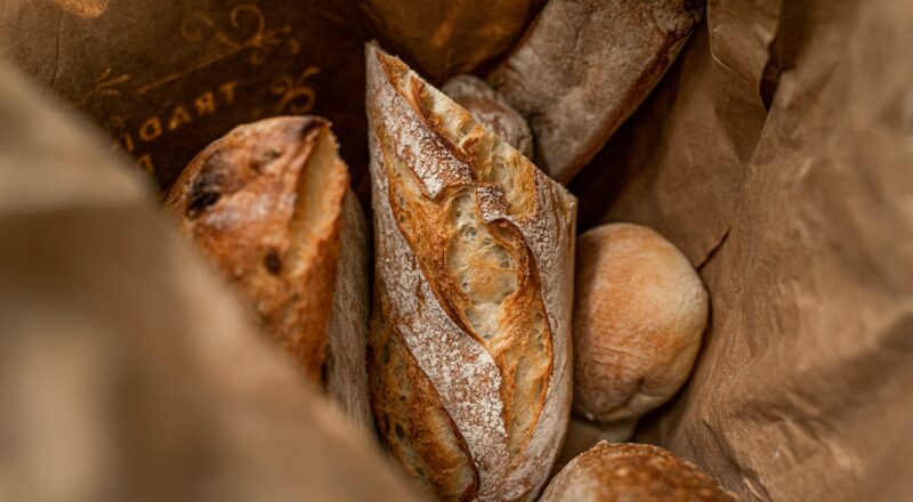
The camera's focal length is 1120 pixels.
1. I'd like to know the width of the round bread roll located at (x=633, y=322). A rough figure will do. Write numbers in words.
six centimetres
2. Range to the round bread roll located at (x=633, y=322)? A rough figure will do. Write numbers in words.
forty-eight centimetres
